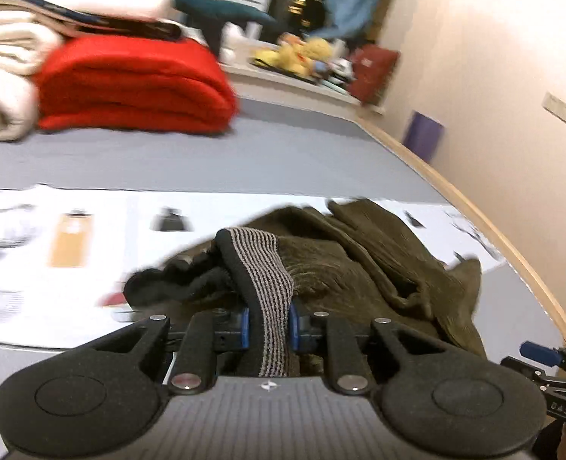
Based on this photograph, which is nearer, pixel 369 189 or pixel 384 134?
pixel 369 189

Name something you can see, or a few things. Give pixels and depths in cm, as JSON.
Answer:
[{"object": "grey bed sheet", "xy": [241, 155], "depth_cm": 73.5}]

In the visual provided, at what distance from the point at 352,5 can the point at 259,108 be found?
122.4 cm

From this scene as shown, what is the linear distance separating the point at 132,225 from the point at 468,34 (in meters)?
1.914

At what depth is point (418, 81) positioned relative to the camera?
145.0 cm

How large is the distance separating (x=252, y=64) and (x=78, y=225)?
1460 mm

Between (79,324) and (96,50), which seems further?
(96,50)

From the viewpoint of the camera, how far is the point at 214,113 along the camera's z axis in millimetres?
733

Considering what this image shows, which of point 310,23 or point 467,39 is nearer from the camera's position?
point 467,39

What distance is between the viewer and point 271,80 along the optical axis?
4.116 ft

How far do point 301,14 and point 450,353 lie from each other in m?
2.406

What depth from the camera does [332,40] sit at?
1573 mm

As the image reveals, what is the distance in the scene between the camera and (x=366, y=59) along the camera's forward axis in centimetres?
141.3

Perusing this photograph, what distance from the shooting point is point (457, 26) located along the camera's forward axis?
1.142 metres

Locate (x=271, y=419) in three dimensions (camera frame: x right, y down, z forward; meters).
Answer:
(-0.002, 0.039, 0.048)

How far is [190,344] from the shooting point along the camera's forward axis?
0.078 m

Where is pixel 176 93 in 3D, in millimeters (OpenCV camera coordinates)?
(-280, -364, 649)

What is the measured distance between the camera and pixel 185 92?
0.651 m
